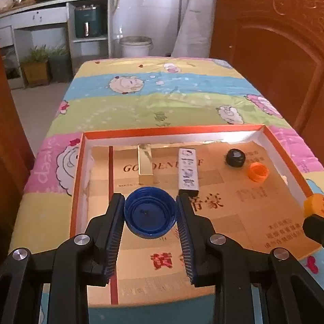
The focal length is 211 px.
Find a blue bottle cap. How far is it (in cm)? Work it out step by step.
Location: (149, 213)
Endpoints: (150, 186), (150, 239)
Size in pixels = 239 - 186 = 53 px
Physical size ≈ 3.0 cm
Depth = focal length * physical size / size in pixels = 211 * 3.0 / 53 = 11.9 cm
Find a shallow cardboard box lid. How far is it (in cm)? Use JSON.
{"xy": [289, 164], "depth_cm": 26.7}
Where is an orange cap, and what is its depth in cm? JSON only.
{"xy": [315, 207], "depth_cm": 11.8}
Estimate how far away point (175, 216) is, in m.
0.110
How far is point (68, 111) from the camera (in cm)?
40.0
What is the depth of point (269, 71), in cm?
69.9
